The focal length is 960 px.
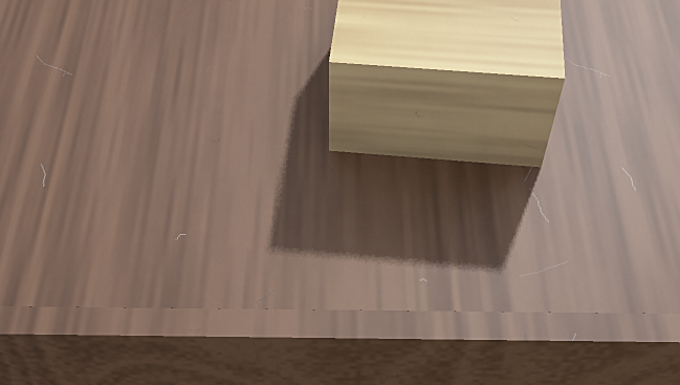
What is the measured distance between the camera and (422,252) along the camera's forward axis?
0.250 metres

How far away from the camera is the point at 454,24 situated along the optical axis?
0.832 feet

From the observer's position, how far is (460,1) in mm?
259

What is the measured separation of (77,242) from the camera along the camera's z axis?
0.251m

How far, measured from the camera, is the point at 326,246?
0.823 ft

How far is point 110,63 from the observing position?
293 millimetres

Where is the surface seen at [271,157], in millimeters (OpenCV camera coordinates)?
(-19, -10, 270)

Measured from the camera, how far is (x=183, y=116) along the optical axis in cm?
27.9

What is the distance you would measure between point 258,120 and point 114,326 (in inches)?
3.02

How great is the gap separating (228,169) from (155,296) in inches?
1.76

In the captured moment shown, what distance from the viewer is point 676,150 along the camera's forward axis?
27.2cm

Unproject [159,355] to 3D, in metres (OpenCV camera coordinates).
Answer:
(-0.045, 0.041, 0.240)

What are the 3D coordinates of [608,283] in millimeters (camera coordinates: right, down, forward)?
(67, 23, 244)

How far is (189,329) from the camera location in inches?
9.22
